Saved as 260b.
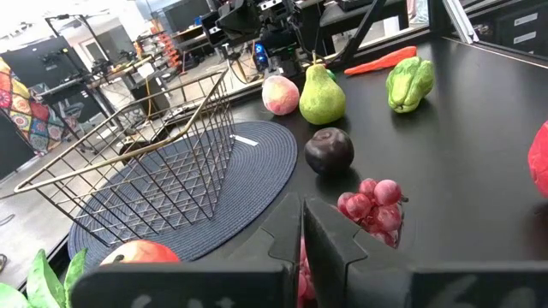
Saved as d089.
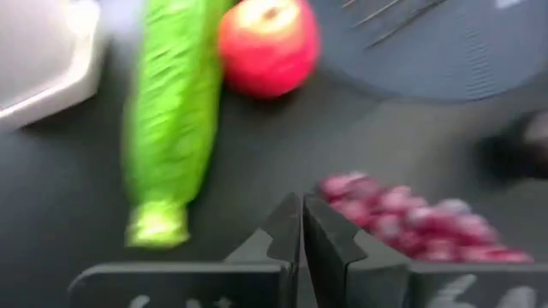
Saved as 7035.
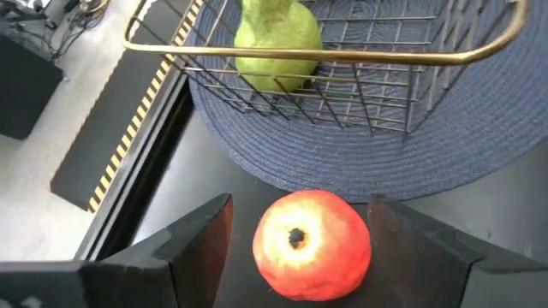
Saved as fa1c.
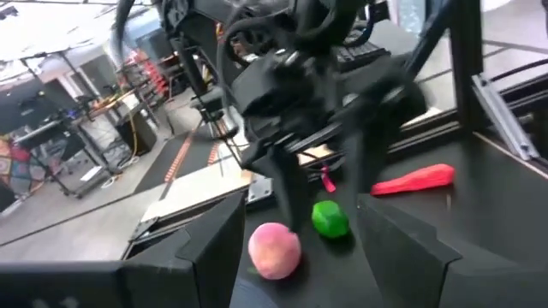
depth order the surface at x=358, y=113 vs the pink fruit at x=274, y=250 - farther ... pink fruit at x=274, y=250
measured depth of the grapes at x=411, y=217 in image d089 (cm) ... 18.4
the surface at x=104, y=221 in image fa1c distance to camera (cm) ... 283.8
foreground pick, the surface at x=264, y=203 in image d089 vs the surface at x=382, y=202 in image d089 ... surface at x=382, y=202 in image d089
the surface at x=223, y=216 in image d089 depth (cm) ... 21.7
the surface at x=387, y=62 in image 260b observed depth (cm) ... 48.8
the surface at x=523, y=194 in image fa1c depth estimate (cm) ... 35.9
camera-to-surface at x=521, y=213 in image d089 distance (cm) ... 23.6
